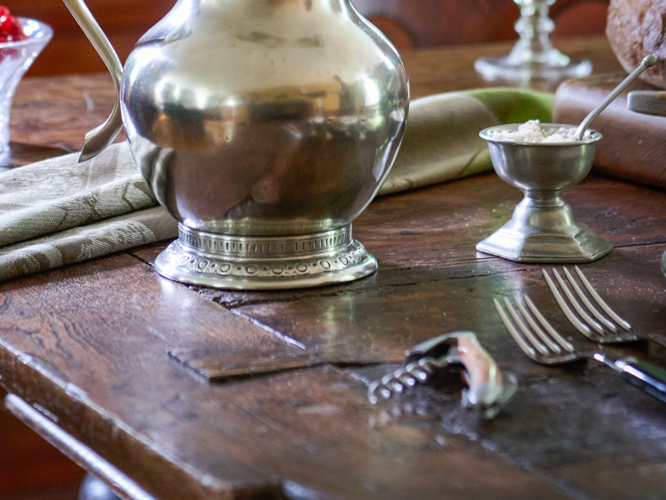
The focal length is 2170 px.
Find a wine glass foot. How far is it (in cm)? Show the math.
Position in the image: (532, 68)
Edges: (475, 68), (593, 67)
Size in the image = sqrt((593 - 475)^2 + (68 - 67)^2) = 118 px
Real size: about 7.4 cm
Distance from the camera = focal length * real size / size in the image = 2170 * 7.4 / 118 = 136.1 cm
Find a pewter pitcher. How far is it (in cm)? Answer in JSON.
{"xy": [252, 62], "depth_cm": 97.6}
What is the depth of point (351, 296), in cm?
98.4
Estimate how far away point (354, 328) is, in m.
0.951
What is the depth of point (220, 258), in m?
0.998
